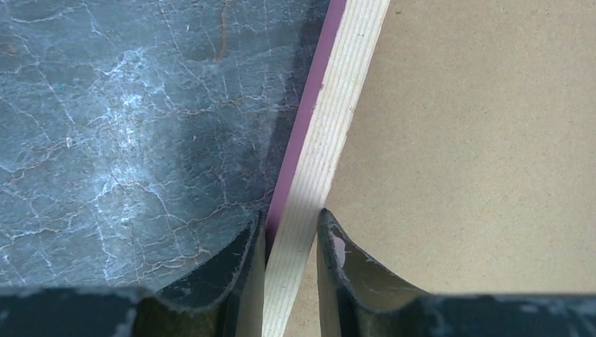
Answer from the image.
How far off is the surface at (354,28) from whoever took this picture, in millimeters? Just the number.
129

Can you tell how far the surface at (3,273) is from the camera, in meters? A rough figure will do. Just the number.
0.13

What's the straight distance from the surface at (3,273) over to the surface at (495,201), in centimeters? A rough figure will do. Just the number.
21

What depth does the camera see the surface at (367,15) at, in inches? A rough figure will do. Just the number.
5

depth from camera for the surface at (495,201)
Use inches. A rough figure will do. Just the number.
7

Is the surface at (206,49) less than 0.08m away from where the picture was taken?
nope

